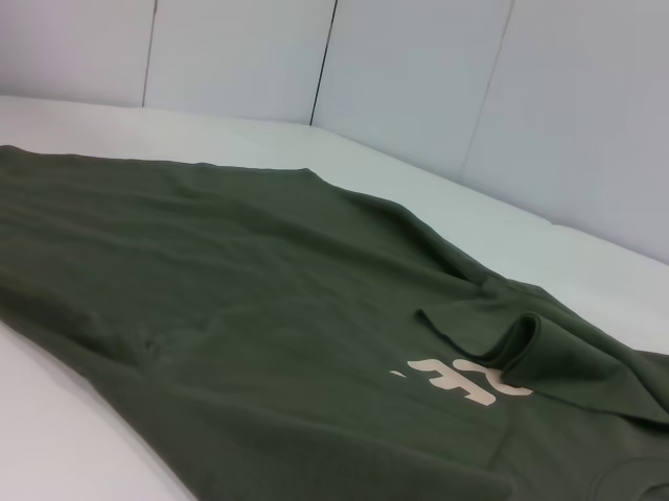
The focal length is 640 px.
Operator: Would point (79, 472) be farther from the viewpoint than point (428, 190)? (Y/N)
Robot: N
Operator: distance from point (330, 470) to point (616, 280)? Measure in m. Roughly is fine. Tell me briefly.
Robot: Around 0.56 m.
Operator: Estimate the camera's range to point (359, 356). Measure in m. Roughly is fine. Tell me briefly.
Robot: Roughly 0.41 m.
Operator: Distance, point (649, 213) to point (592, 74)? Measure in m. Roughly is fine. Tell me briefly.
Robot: approx 0.22 m
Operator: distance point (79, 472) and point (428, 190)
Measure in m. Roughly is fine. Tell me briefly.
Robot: Roughly 0.80 m.
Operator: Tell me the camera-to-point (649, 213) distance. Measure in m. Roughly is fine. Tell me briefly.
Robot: 0.90 m from the camera.
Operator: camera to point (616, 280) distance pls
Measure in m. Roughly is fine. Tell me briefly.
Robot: Roughly 0.74 m.
